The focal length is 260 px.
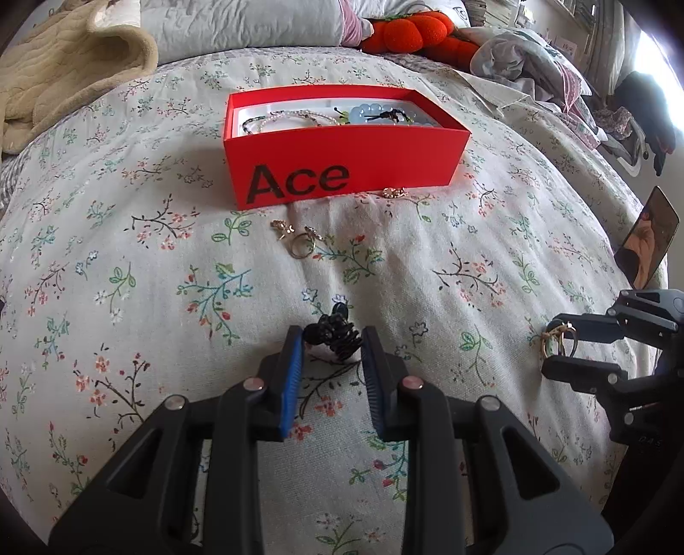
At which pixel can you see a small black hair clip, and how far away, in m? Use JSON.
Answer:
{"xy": [336, 335], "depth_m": 0.115}

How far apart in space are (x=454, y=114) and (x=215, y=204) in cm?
37.1

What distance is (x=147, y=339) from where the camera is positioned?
0.114 meters

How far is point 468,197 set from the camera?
195mm

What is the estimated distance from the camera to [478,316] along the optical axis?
0.133m

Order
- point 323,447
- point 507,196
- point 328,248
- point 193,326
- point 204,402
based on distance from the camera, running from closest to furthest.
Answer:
point 204,402
point 323,447
point 193,326
point 328,248
point 507,196

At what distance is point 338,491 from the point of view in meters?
0.080

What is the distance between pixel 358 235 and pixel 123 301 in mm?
154

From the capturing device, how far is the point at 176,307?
0.128m

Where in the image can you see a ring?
(299, 243)

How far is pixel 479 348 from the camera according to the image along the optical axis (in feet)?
0.385

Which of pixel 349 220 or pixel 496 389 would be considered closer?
pixel 496 389

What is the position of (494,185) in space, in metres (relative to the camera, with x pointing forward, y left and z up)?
(0.225, -0.170, 0.087)

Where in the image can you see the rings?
(558, 342)

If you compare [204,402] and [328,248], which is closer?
[204,402]

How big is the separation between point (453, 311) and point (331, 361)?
7.1 centimetres

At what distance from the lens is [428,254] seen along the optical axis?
15.7 centimetres

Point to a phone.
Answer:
[645,239]

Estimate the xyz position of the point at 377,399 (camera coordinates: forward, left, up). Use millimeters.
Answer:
(77, -15, -43)

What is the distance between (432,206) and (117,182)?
28.2 centimetres

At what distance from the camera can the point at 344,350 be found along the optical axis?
11.8 centimetres

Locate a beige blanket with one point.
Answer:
(63,72)
